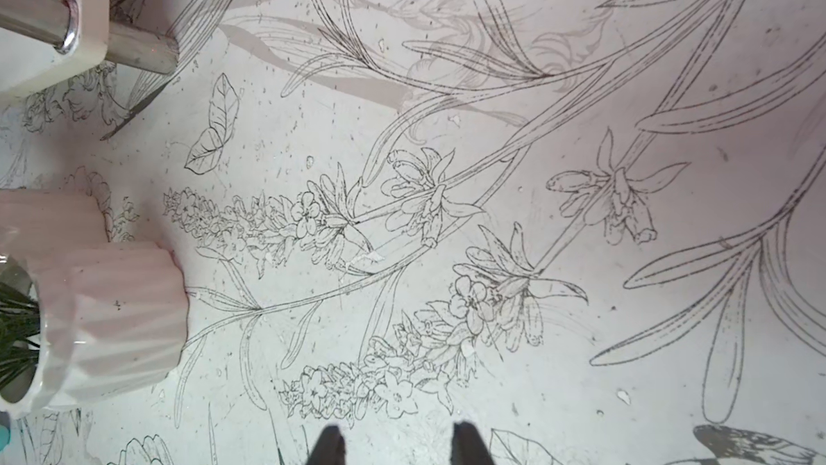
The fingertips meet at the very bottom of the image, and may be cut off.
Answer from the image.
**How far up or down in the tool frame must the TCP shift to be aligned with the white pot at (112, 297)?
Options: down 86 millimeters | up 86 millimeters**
down 86 millimeters

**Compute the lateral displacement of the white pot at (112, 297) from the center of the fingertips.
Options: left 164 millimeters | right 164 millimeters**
left 164 millimeters

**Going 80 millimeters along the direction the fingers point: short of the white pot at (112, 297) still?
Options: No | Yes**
Yes

